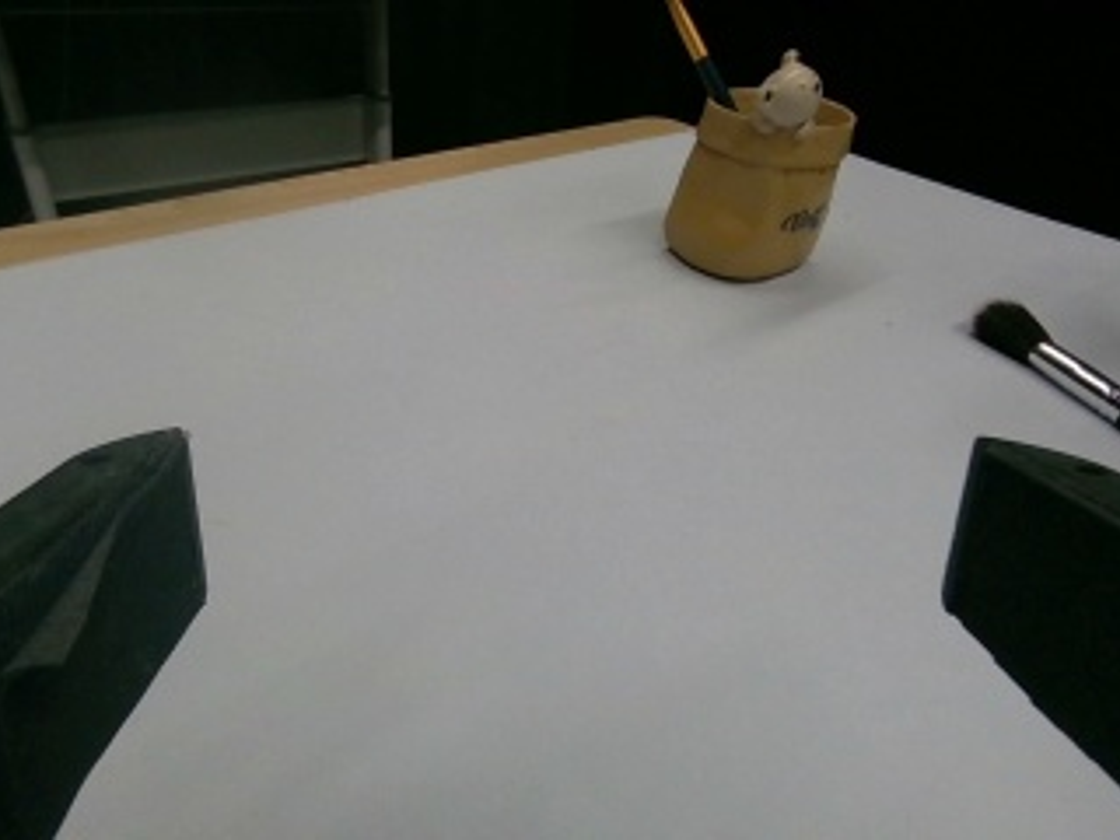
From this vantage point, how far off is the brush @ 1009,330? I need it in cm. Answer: 34.4
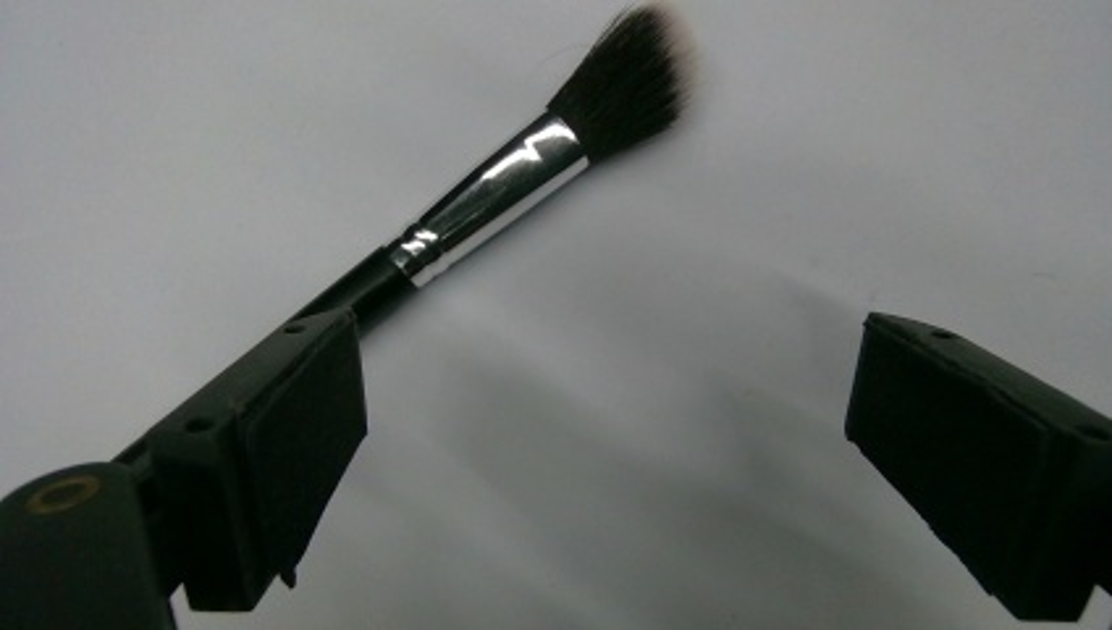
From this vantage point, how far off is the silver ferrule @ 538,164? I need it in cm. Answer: 11.9
